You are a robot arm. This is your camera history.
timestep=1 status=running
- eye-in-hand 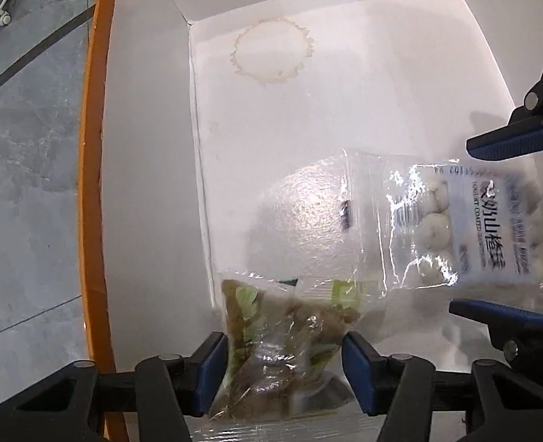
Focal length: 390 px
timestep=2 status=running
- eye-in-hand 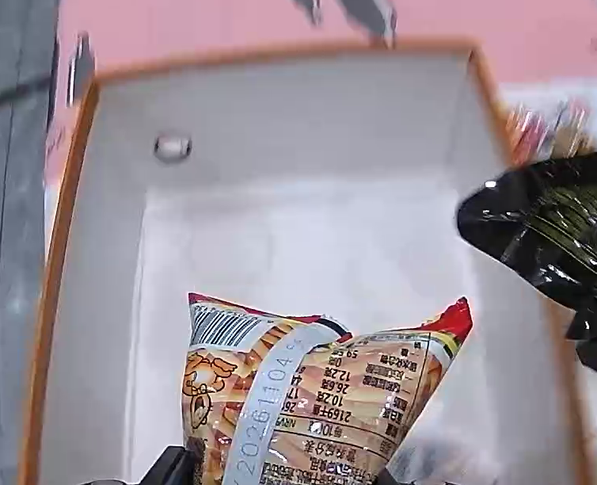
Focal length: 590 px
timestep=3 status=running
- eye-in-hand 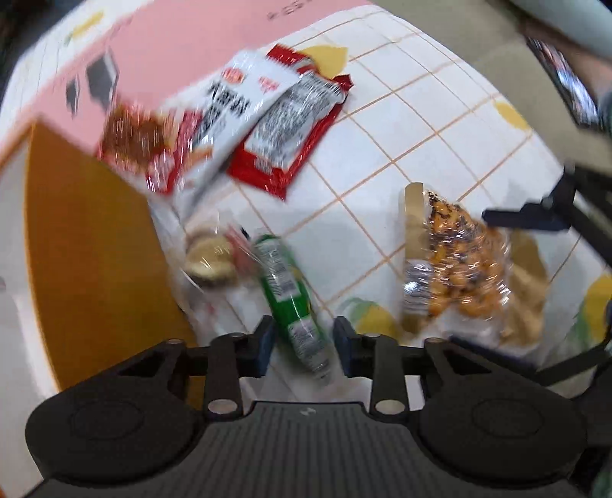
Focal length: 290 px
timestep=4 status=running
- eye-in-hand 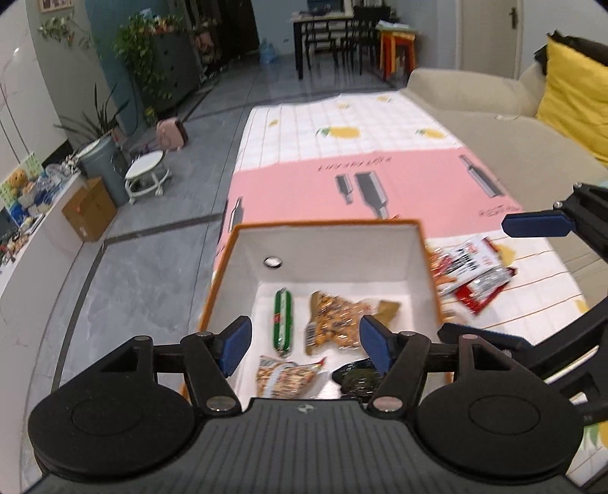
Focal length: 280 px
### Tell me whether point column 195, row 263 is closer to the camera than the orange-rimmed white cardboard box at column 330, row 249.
no

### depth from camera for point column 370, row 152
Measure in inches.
23.3

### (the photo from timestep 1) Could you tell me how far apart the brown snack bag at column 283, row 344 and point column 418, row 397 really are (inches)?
2.7

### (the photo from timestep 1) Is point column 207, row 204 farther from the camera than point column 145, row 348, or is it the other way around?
point column 207, row 204

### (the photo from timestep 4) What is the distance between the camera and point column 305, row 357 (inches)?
12.1

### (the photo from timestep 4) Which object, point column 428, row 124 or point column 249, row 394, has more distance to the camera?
point column 428, row 124

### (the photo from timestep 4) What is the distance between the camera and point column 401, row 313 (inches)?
12.8

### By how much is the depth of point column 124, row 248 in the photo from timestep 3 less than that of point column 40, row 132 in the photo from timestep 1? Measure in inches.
27.1

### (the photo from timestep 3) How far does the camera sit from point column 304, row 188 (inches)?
6.8

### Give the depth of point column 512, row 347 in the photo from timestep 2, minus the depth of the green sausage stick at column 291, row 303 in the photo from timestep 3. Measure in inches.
4.1

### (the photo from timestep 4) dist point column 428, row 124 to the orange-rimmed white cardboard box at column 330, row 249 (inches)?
23.4

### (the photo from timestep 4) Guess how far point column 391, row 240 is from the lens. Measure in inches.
11.7

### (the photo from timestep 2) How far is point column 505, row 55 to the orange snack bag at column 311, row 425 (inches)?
16.0

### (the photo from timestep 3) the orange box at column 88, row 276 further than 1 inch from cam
yes

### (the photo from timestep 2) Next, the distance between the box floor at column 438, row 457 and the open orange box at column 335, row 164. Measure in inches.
6.9

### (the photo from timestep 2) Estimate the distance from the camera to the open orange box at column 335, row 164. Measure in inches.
13.8

